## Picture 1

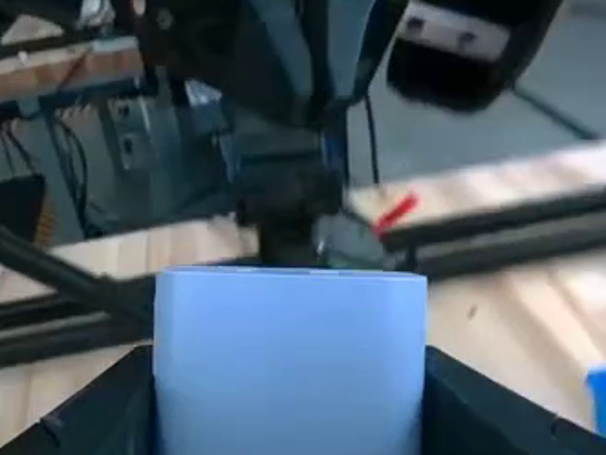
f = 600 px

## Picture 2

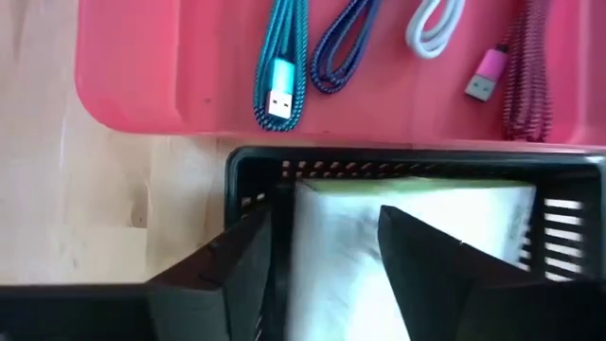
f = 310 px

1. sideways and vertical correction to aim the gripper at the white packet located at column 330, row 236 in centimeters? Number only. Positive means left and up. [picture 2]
[0.0, -0.4]
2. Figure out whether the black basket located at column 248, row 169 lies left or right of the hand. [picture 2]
left
